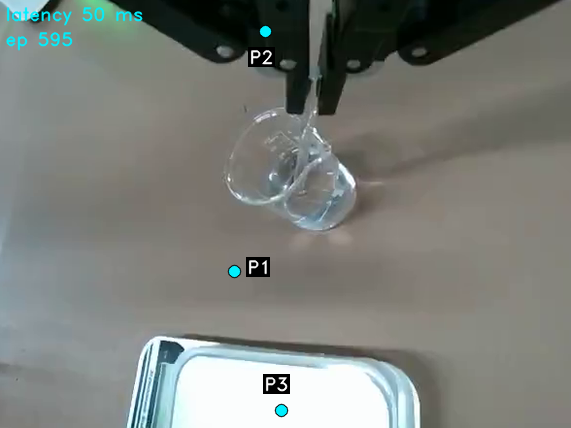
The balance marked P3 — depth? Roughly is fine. Approx. 20 cm.
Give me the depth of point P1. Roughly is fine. Approx. 29 cm.
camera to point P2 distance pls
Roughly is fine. Approx. 9 cm.
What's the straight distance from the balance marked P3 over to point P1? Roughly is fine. Approx. 11 cm.
